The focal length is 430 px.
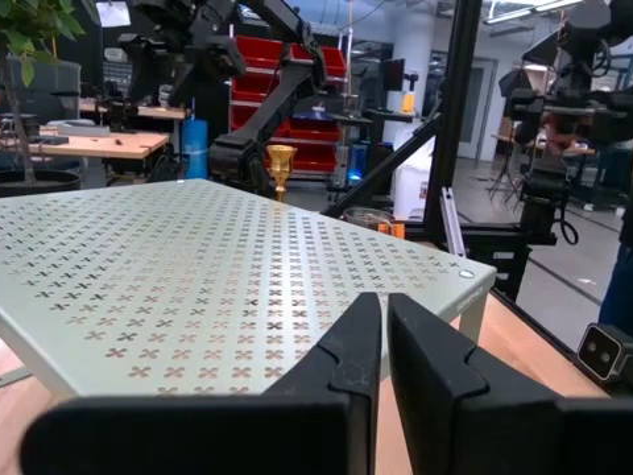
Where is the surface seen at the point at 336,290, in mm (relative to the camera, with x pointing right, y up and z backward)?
(11, -27, -219)

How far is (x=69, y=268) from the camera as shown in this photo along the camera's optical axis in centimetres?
22.0

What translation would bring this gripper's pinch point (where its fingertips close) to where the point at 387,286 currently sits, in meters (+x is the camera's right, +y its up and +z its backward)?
(0.020, -0.007, -0.120)

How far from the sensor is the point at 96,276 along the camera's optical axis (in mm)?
215

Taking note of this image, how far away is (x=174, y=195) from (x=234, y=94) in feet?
14.760

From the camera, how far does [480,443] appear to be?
1.93 inches

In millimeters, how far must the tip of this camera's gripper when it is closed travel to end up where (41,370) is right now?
122

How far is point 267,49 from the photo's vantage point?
4.471 meters

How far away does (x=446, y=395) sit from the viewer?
0.060 m

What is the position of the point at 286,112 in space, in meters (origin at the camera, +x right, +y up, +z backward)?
(-0.054, 0.231, -0.801)

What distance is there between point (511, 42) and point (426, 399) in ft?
17.147

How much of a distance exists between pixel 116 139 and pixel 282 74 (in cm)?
176.0

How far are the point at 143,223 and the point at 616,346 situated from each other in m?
0.439

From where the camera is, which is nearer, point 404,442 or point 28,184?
point 404,442

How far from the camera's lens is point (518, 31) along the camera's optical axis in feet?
14.542

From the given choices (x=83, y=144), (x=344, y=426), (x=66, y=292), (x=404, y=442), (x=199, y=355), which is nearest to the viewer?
(x=344, y=426)

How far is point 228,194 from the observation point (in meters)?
0.385

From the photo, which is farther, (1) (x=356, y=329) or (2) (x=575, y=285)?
(2) (x=575, y=285)

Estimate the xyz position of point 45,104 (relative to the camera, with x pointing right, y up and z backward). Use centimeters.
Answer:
(-174.9, 85.8, -287.7)

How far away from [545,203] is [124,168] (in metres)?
1.903

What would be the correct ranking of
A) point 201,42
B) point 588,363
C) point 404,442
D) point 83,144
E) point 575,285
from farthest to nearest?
point 575,285, point 83,144, point 201,42, point 588,363, point 404,442

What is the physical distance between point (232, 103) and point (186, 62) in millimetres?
4234

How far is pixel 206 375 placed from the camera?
14.7cm

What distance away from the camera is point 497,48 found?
174.77 inches

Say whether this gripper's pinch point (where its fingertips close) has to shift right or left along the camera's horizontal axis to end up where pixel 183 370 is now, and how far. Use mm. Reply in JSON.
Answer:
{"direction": "left", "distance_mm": 63}

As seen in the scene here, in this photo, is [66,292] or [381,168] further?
[381,168]

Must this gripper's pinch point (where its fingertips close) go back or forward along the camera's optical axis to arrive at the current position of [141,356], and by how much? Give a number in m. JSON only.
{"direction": "forward", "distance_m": 0.047}
